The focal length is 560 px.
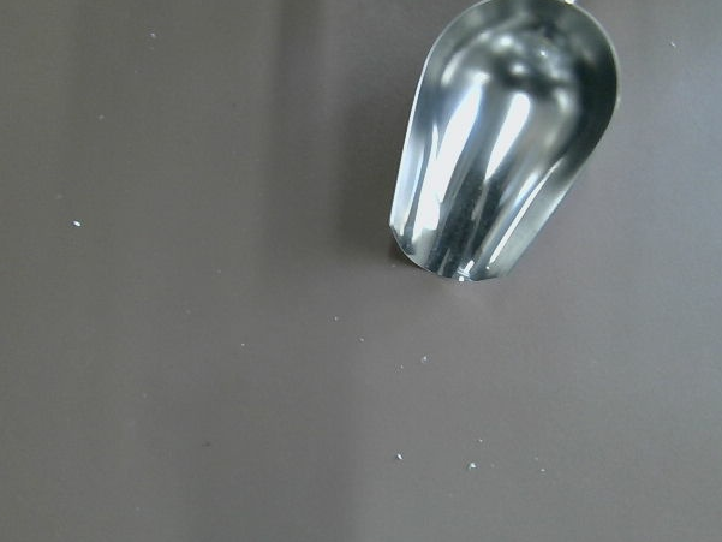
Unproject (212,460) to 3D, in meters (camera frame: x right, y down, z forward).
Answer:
(-0.083, 0.106, 0.311)

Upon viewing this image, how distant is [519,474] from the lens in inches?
11.95

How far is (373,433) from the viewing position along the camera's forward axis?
0.308 meters

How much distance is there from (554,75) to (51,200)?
28.8 cm

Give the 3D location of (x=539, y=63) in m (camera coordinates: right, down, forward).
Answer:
(0.092, -0.107, 0.285)

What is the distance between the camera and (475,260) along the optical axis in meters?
0.292

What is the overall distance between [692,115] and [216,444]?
0.324 meters

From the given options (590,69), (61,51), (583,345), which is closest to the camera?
(590,69)

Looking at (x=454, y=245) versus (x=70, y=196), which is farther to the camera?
(x=70, y=196)

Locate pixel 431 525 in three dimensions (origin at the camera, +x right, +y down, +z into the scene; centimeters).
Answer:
(3.9, 13.9, 30.4)

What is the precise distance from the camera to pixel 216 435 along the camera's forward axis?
31.2 cm

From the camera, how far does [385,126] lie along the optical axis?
31.7cm

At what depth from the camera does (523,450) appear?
11.97 inches

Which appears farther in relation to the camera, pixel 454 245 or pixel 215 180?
pixel 215 180

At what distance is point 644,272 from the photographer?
12.04 inches

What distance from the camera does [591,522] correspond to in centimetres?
30.0

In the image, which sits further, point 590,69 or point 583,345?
point 583,345

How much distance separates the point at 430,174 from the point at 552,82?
7.8 cm

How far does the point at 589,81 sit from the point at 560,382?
0.523 ft

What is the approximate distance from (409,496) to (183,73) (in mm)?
273

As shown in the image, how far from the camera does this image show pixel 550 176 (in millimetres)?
283

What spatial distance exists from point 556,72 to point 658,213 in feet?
0.323

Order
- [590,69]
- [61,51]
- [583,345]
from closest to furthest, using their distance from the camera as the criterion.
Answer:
[590,69], [583,345], [61,51]
